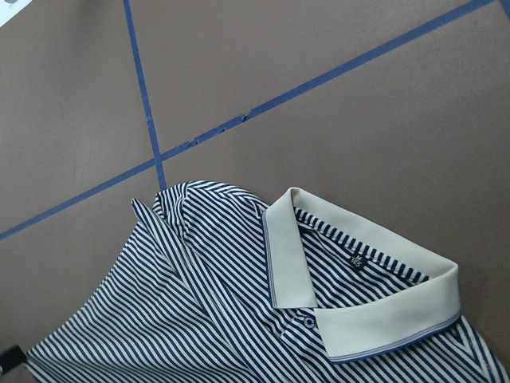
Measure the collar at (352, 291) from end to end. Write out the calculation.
Real size ≈ 15.9 cm
Opposite edges: (268, 250), (435, 332)
Size in the image = √((435 - 268)² + (332 - 250)²) = 186 px
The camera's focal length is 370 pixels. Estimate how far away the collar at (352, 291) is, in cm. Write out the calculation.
Depth = focal length × real size / size in the image = 370 × 15.9 / 186 = 31.6 cm
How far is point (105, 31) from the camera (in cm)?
55.2
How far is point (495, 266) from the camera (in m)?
0.29
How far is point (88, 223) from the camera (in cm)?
49.8
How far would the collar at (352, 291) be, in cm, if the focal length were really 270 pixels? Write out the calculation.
Depth = focal length × real size / size in the image = 270 × 15.9 / 186 = 23.1 cm
